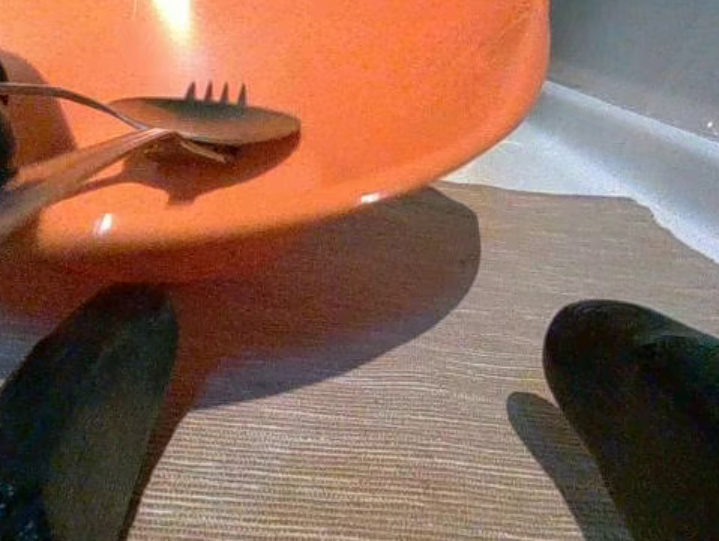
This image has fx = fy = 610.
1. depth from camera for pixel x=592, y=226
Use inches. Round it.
Looks like 10 inches.
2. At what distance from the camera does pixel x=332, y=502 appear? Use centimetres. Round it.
Approximately 10 centimetres.
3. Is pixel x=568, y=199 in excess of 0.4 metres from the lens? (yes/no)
No
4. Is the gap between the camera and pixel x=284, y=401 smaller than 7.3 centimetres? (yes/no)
No
